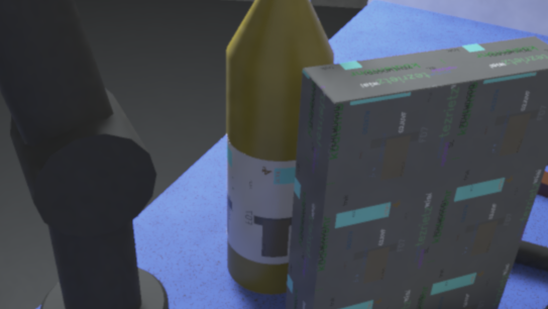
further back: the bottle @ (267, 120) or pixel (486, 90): The bottle @ (267, 120)
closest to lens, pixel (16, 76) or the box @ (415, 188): Pixel (16, 76)
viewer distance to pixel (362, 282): 0.529 m
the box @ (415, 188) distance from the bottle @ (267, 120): 0.128 m
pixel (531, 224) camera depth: 0.751 m
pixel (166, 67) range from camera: 2.851 m
